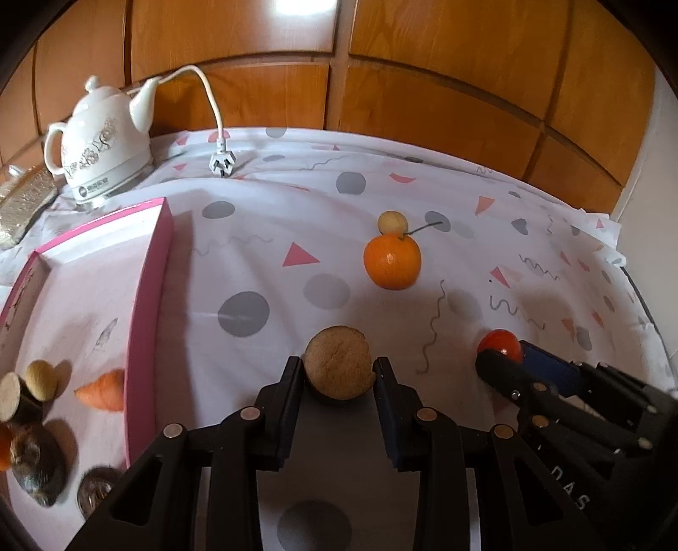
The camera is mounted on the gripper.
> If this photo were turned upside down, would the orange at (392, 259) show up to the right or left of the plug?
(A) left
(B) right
A
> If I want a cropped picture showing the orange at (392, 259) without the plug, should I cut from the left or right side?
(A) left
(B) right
A
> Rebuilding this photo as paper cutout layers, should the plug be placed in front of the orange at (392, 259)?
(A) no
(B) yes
A
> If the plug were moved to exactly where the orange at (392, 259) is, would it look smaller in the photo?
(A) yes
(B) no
B
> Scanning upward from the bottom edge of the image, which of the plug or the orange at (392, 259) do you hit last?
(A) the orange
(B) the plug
B
